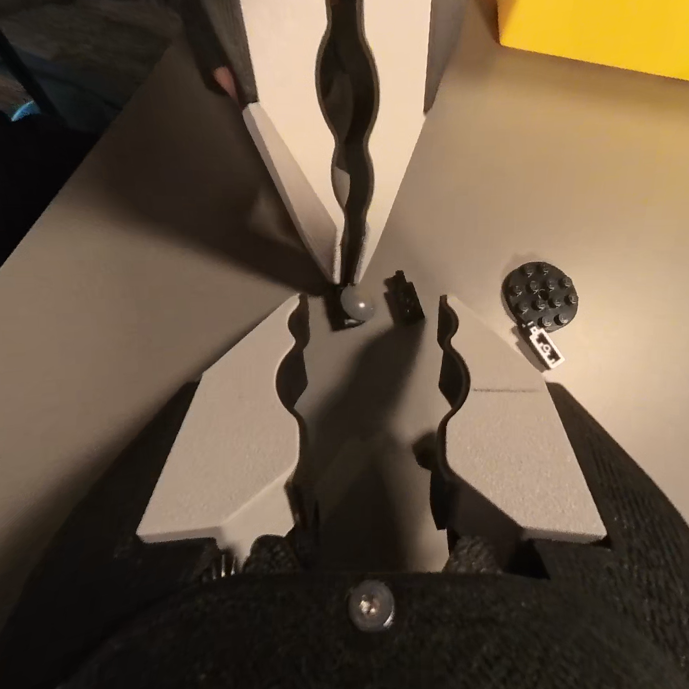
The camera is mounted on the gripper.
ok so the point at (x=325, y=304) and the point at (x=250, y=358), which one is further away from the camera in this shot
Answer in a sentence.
Seen from the camera, of the point at (x=325, y=304) and the point at (x=250, y=358) the further one is the point at (x=325, y=304).
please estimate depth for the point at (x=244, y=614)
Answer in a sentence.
The range from the camera to the point at (x=244, y=614) is 5.1 centimetres.
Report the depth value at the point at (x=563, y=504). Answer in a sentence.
From the lens, the point at (x=563, y=504) is about 6.4 centimetres away.
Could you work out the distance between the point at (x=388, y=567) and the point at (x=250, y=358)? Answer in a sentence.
Taking depth into account, the point at (x=388, y=567) and the point at (x=250, y=358) are 8.6 centimetres apart.
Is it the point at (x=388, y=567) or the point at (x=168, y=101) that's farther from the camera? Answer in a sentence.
Seen from the camera, of the point at (x=388, y=567) and the point at (x=168, y=101) the further one is the point at (x=168, y=101).
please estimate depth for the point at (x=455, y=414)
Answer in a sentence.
From where the picture was taken, the point at (x=455, y=414) is about 8.3 centimetres away.
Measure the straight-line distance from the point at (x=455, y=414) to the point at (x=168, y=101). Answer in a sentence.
Taking depth into account, the point at (x=455, y=414) and the point at (x=168, y=101) are 18.7 centimetres apart.
